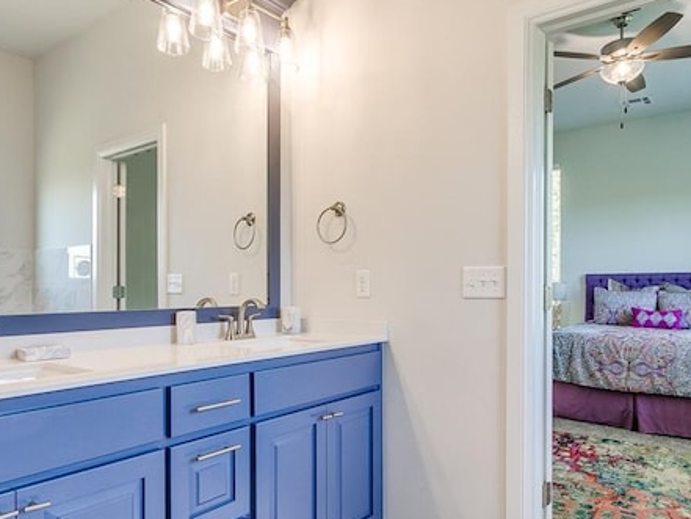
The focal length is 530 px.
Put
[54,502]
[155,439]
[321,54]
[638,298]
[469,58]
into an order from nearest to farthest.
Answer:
[54,502] < [155,439] < [469,58] < [321,54] < [638,298]

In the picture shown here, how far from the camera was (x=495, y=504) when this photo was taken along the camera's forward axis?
6.23 ft

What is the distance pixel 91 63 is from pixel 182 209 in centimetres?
62

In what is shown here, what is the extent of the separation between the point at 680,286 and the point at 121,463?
19.3 ft

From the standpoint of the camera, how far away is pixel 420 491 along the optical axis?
2.07 metres

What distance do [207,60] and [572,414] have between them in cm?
368

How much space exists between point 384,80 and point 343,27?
365mm

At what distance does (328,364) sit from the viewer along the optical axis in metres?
1.91

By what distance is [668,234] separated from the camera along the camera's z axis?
227 inches

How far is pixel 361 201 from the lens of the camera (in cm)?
230

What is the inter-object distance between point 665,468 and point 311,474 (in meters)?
2.46

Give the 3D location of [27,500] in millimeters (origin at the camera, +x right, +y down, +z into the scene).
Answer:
(-686, 520, 1073)

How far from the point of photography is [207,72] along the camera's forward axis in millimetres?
2301

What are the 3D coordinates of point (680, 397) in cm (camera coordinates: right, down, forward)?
(229, 95, 378)

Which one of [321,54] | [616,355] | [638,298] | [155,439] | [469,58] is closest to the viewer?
[155,439]

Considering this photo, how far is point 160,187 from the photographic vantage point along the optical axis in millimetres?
2088

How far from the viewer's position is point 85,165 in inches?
72.2

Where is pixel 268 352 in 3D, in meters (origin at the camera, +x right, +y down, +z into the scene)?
(-0.25, 0.30, 1.70)

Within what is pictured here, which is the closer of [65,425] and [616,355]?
[65,425]

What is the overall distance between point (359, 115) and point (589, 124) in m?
4.73

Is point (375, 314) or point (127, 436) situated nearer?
point (127, 436)

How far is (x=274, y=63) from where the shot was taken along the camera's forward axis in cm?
254

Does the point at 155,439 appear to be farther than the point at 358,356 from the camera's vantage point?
No
